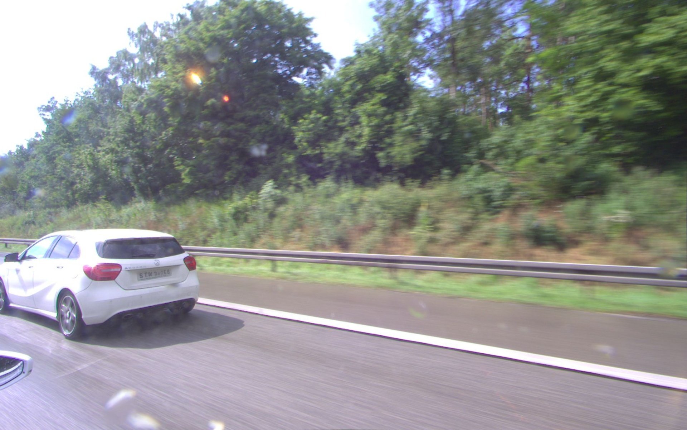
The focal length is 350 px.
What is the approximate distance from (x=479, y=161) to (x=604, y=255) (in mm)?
7223

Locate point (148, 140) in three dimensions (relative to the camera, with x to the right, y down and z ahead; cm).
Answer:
(-1389, -556, 2501)

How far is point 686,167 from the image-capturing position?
11.1 m

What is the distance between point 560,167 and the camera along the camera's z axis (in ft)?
35.5

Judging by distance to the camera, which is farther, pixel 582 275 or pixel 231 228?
pixel 231 228

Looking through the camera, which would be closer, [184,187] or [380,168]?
[380,168]

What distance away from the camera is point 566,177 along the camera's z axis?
36.9ft

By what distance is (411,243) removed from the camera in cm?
1190

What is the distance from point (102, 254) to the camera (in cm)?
457

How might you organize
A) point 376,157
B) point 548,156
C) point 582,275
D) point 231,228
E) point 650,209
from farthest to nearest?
point 376,157, point 231,228, point 548,156, point 650,209, point 582,275

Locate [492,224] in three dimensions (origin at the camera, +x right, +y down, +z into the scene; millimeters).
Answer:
(4781, 91, 11325)

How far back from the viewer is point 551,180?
11.7 m

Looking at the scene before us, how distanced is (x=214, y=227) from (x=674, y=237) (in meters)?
17.7

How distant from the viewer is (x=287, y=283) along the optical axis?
30.0 feet

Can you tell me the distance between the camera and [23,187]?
43247 mm

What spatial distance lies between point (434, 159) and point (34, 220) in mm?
36055

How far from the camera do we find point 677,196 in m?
10.00

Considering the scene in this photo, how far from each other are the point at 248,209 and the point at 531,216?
12776mm

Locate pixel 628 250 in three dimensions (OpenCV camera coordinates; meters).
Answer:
(7.07, 0.69, 8.72)

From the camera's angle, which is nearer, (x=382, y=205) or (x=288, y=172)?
(x=382, y=205)

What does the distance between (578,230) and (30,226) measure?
131 feet

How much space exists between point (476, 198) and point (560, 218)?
2.53 m

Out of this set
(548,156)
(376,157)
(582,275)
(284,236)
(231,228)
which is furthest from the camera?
(376,157)
